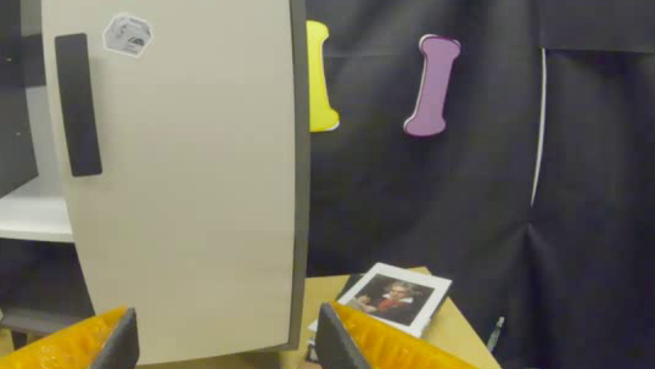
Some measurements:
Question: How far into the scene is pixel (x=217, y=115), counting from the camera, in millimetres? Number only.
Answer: 383

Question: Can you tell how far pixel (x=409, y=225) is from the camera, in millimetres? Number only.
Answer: 1108

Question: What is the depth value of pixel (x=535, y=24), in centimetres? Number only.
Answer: 93.5

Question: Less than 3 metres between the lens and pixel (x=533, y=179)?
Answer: Yep

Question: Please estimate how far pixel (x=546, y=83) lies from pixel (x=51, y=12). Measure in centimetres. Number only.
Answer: 116.2

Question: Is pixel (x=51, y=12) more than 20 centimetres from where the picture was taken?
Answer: Yep

